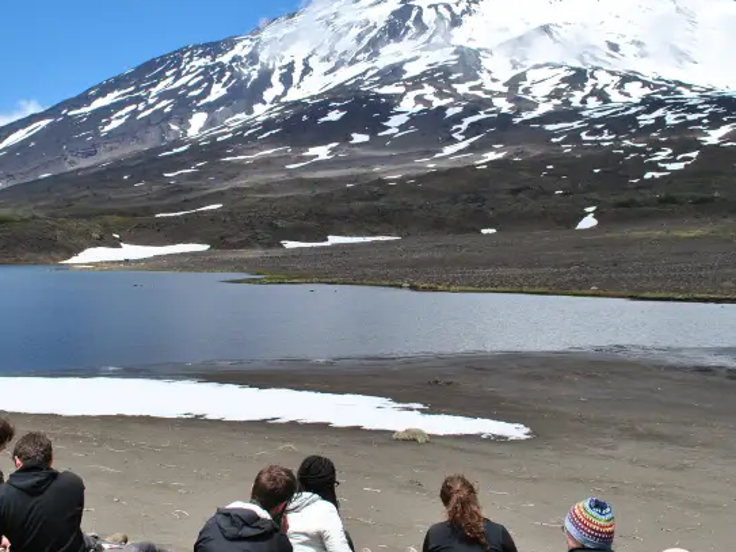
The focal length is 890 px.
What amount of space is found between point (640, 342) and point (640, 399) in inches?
472

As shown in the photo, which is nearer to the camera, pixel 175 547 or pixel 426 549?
pixel 426 549

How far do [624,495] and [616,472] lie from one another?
141cm

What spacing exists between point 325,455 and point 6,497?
7.52 meters

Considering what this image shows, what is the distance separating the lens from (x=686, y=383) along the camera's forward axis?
78.8 feet

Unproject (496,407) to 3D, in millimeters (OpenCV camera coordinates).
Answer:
(2824, 2882, 19923)

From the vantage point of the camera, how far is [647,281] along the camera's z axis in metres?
58.2

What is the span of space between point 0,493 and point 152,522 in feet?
11.2

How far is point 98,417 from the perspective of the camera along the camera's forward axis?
17526 millimetres

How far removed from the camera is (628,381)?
2404 centimetres

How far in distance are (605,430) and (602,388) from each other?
216 inches

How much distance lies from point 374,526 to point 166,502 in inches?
105

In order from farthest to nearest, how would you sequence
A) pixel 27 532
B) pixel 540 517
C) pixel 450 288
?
1. pixel 450 288
2. pixel 540 517
3. pixel 27 532

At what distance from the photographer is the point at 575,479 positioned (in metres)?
13.4

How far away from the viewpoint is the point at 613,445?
52.9 ft

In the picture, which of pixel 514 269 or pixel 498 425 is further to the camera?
pixel 514 269

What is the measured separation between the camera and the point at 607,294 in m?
52.4

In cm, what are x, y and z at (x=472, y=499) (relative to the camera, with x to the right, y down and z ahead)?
(85, 183, 745)

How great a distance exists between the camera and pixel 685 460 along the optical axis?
15148mm

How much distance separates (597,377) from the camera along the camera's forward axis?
24566 millimetres

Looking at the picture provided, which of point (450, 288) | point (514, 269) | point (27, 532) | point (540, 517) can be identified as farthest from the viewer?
point (514, 269)

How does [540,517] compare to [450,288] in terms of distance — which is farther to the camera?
[450,288]

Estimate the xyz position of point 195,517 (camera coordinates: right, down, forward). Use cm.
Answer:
(-205, 286, 1071)
